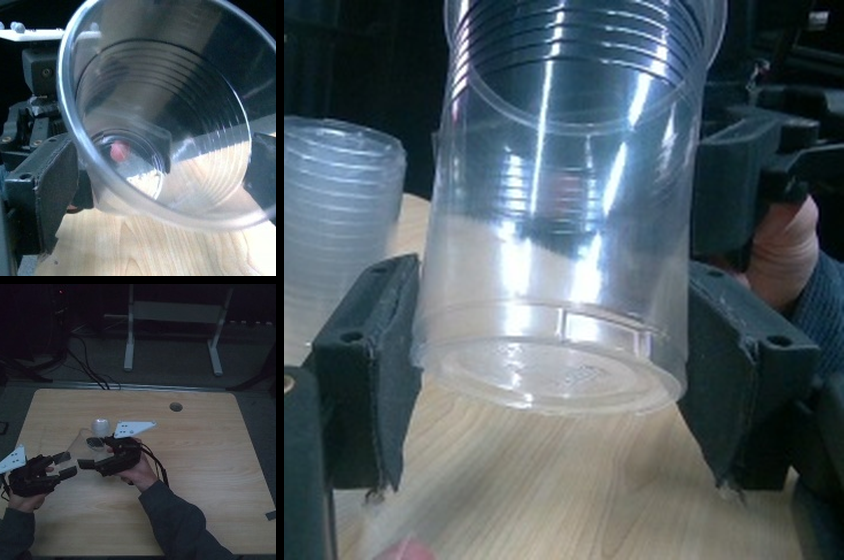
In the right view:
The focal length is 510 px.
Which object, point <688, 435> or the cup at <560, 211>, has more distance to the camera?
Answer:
point <688, 435>
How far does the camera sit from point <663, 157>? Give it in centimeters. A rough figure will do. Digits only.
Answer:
9
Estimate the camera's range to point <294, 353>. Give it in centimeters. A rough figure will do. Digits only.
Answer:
18
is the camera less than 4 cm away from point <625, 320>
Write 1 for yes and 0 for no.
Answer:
0
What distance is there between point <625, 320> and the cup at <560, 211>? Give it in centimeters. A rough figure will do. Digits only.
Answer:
2
